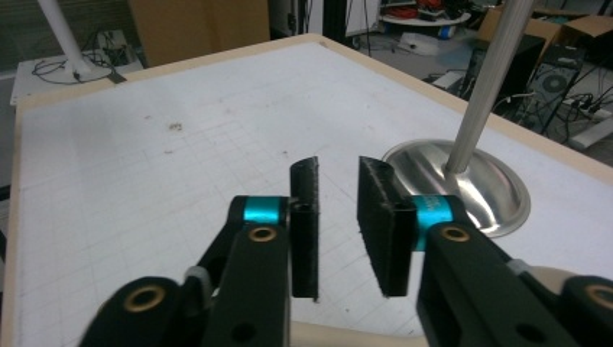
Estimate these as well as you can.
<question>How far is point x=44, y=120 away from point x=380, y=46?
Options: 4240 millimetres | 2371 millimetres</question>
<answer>2371 millimetres</answer>
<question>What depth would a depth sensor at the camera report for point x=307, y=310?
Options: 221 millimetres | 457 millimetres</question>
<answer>221 millimetres</answer>
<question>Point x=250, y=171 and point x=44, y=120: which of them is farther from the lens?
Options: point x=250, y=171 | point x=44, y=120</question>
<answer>point x=44, y=120</answer>
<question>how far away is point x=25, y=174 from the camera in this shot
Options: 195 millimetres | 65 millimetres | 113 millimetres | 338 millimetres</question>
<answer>338 millimetres</answer>
